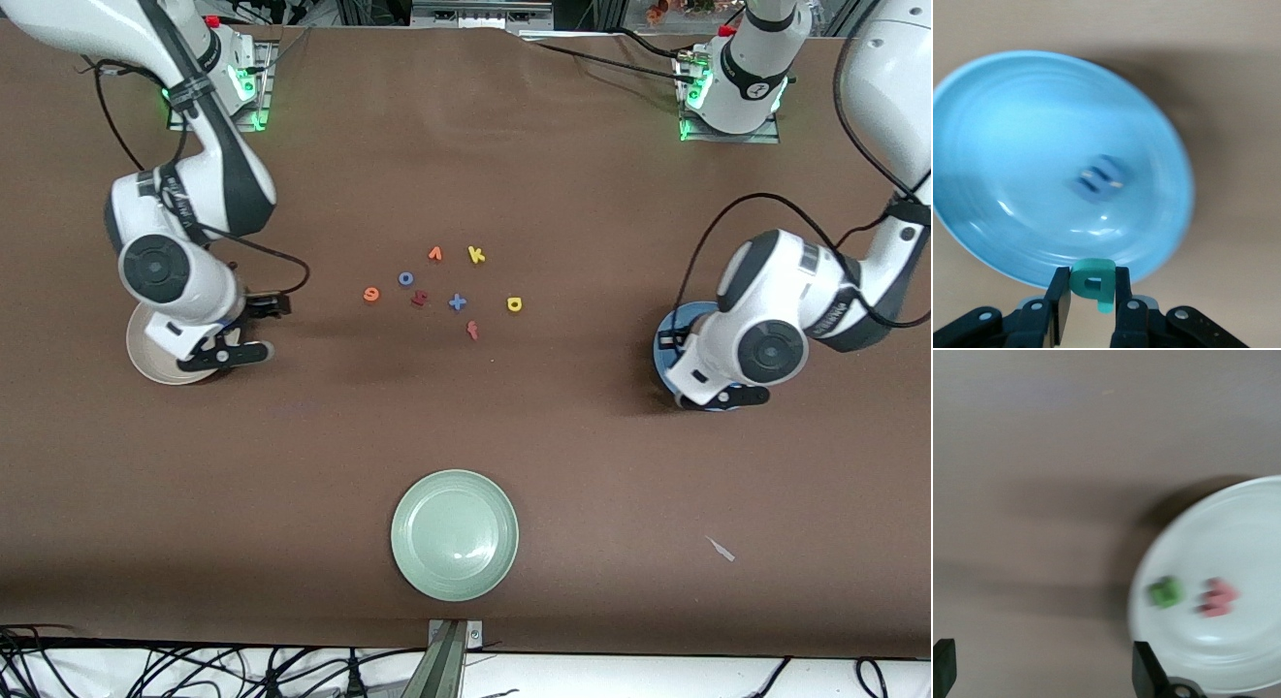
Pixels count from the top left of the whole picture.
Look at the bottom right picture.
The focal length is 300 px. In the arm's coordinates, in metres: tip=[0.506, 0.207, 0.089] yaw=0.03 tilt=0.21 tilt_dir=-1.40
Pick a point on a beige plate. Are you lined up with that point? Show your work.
Beige plate: at (1266, 529)
Where the gripper would land: (1048, 572)
Offset right in the image ≈ 0.177 m
Offset up in the image ≈ 0.037 m
Image right, in the arm's axes = (cos(yaw), sin(yaw)) = (cos(0.03), sin(0.03)) = (1.000, 0.030)
Image up, in the arm's axes = (-sin(yaw), cos(yaw)) = (-0.030, 1.000)
Move = offset right × image right + offset up × image up = 0.177 × (1.000, 0.030) + 0.037 × (-0.030, 1.000) = (0.176, 0.042) m
Target = tip + move = (0.506, 0.207) + (0.176, 0.042) = (0.682, 0.249) m
Length of the move = √(0.176² + 0.042²) = 0.181 m
Lined up (within 0.02 m)? 0.181 ≥ 0.02, so no
